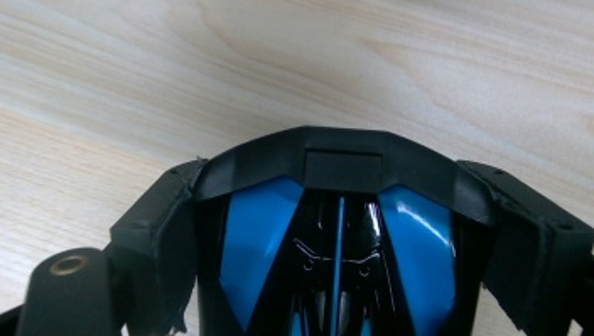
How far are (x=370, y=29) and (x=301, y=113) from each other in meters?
0.045

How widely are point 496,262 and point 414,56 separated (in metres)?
0.089

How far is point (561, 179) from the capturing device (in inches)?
5.09

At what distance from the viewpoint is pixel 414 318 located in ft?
0.239

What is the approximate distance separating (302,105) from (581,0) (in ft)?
0.396

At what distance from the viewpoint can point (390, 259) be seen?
0.074 m

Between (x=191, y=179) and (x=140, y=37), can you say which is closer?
(x=191, y=179)

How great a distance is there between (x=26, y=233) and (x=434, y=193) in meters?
0.135

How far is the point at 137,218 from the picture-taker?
68 mm

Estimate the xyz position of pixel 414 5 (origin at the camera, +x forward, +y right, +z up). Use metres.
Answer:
(0.145, 0.047, 0.065)

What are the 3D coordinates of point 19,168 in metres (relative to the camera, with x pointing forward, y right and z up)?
(0.133, -0.101, 0.000)

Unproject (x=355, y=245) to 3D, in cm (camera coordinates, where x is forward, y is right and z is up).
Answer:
(7.6, 1.2, -1.6)

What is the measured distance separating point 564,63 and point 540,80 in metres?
0.012

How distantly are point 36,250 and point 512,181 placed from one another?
0.148m

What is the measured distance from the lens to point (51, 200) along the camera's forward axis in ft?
0.428

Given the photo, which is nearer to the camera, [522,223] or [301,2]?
[522,223]

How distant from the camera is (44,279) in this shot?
0.059 meters

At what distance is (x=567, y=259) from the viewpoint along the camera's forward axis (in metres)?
0.065

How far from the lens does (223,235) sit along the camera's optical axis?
0.256ft

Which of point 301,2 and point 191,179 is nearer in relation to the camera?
point 191,179

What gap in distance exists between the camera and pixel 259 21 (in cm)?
14.4
